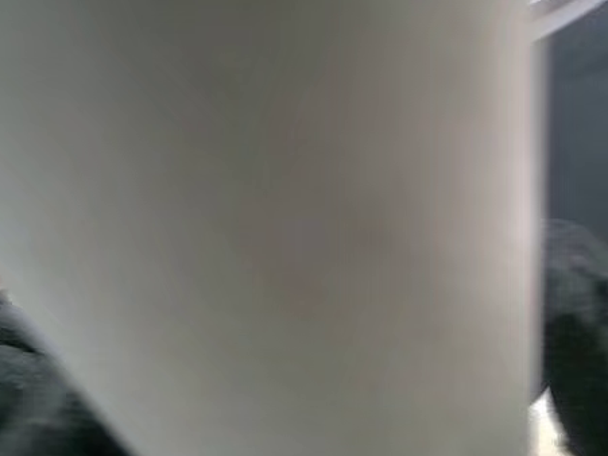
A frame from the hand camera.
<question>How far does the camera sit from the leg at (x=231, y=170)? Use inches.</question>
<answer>1.7 in.</answer>
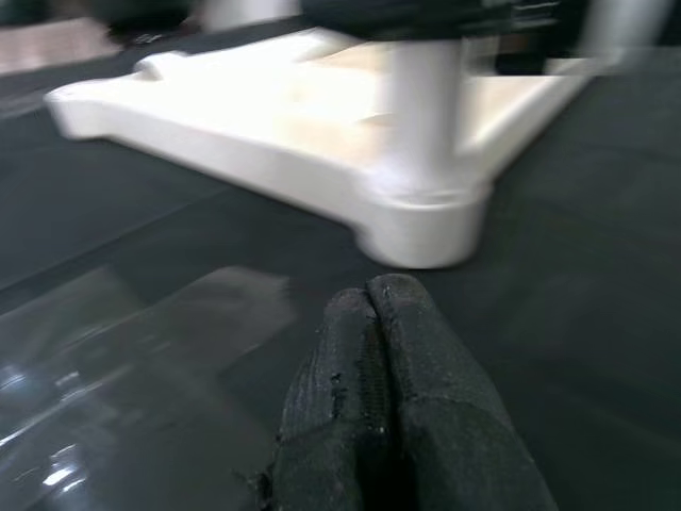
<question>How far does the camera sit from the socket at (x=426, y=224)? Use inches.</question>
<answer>6.9 in.</answer>
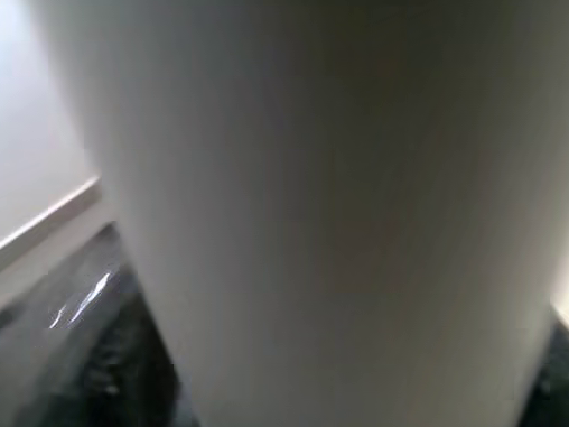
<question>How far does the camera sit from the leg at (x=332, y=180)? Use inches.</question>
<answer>2.0 in.</answer>
